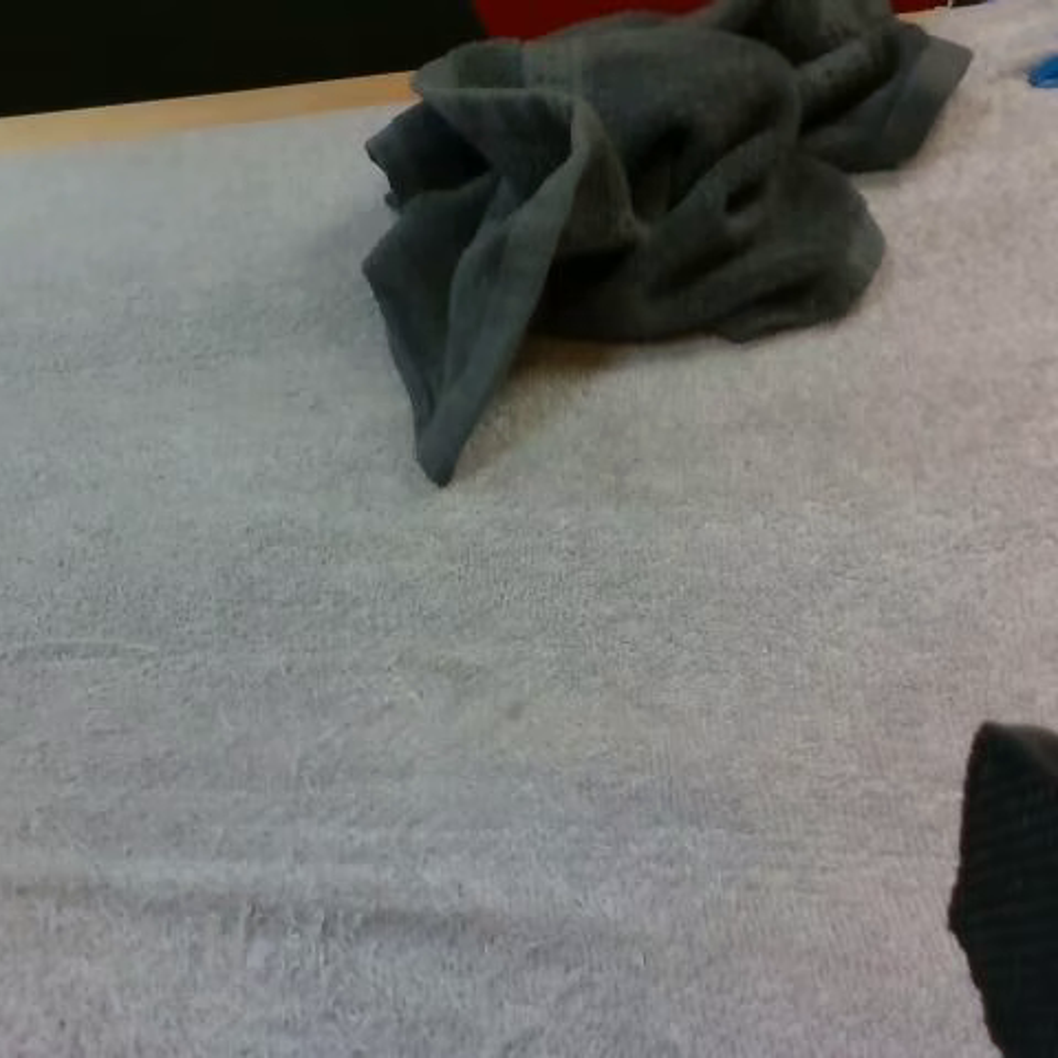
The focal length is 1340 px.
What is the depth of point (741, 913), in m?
0.337
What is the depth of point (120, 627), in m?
0.458
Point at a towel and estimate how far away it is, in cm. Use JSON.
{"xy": [629, 177], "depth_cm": 48.9}
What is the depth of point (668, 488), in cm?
45.0
